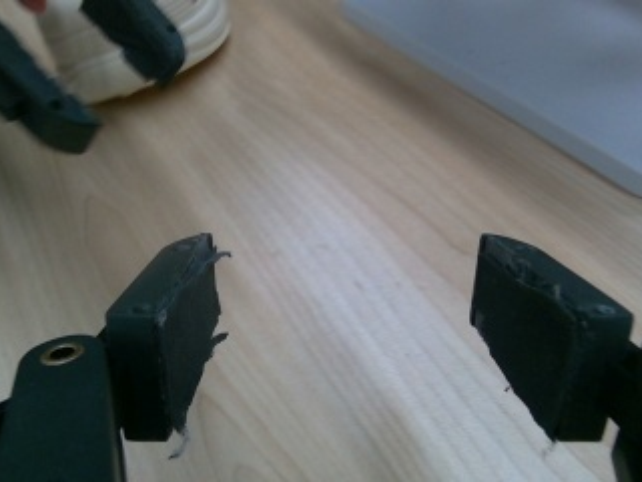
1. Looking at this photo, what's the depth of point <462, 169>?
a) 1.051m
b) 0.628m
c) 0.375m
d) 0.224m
d)
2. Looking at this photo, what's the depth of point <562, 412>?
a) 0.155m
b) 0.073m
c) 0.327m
b)
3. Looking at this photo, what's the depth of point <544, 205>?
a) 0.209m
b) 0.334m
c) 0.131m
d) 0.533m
a)
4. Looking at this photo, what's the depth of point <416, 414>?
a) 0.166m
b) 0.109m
a)
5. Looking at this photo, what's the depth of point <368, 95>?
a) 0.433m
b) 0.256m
b)
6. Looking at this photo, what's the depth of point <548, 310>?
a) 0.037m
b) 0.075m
b)
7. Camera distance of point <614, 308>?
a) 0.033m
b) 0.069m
b)
